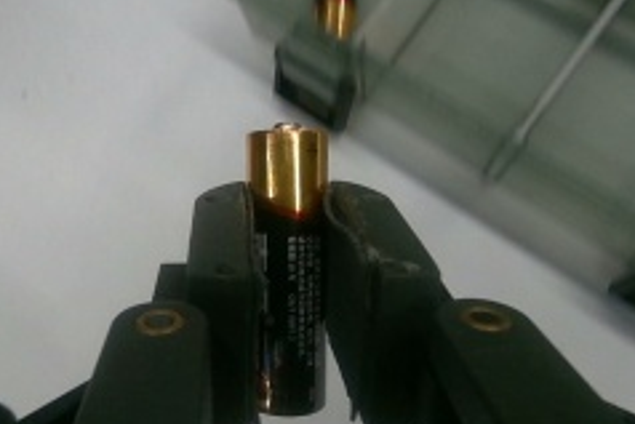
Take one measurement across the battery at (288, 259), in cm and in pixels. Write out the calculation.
Physical size ≈ 4.7 cm
Opposite edges: (288, 124), (288, 414)
Apparent size = 414 - 124 = 290 px
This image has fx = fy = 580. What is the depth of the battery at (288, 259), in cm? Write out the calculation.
Distance from the camera = focal length * physical size / apparent size = 580 * 4.7 / 290 = 9.4 cm
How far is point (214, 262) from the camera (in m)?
0.076
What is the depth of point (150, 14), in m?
0.217
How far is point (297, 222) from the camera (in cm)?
9.1
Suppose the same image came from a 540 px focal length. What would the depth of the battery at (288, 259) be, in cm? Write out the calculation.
Distance from the camera = focal length * physical size / apparent size = 540 * 4.7 / 290 = 8.8 cm
